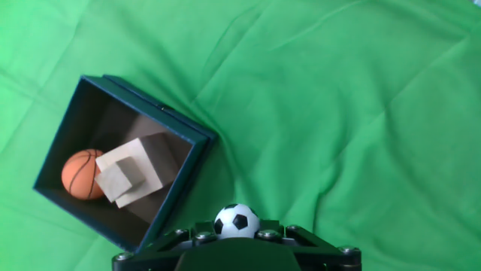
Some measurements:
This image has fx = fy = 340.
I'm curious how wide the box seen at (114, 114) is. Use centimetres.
15.9
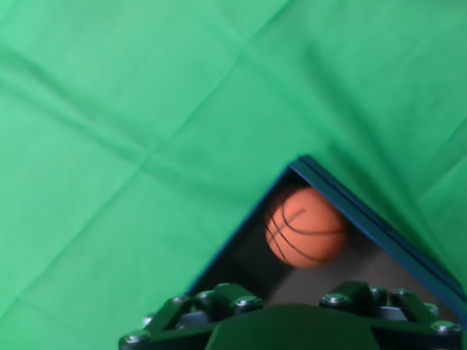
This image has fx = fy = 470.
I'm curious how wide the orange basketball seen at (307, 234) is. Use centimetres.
5.1
